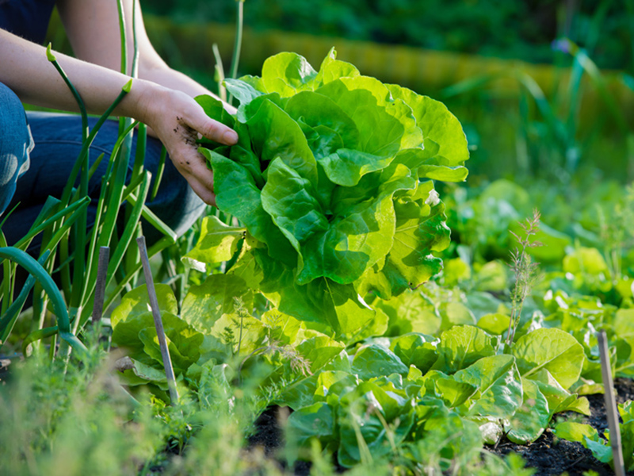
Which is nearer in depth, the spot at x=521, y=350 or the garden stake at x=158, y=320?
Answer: The garden stake at x=158, y=320
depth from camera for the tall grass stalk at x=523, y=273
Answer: ~98.5 cm
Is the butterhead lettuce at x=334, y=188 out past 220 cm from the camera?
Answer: Nope
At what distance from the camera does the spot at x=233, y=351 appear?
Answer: ~102.1 cm
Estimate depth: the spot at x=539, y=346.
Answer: ~105.5 cm
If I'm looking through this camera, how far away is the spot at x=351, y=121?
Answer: ~94.5 cm
